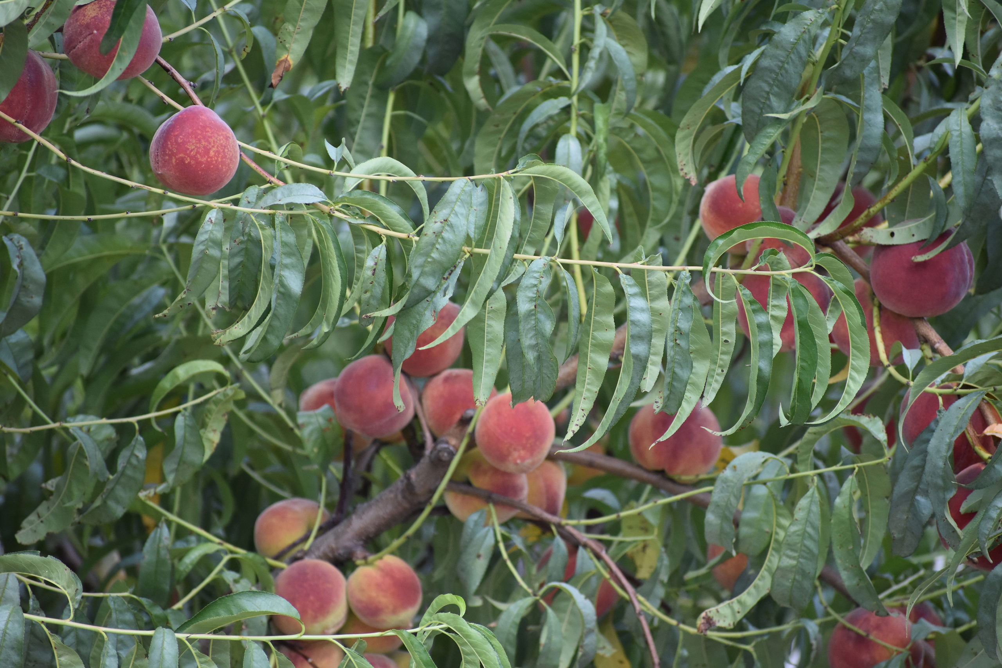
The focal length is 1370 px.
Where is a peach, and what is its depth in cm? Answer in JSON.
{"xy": [921, 278], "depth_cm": 99.7}
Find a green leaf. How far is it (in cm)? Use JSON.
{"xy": [593, 351], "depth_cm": 82.4}
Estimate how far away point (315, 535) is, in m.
1.187
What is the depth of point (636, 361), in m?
0.805
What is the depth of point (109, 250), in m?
1.120
